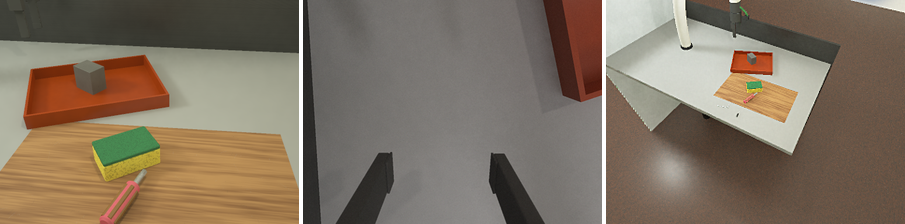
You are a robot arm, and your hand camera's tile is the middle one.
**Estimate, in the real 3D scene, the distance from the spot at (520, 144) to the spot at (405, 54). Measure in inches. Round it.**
approx 6 in

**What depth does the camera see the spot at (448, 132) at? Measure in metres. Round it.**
I'd say 0.23 m.

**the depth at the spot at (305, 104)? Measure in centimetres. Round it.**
Around 20 cm.

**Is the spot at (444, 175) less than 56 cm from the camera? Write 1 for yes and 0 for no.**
1

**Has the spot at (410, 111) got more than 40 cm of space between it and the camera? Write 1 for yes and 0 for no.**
0

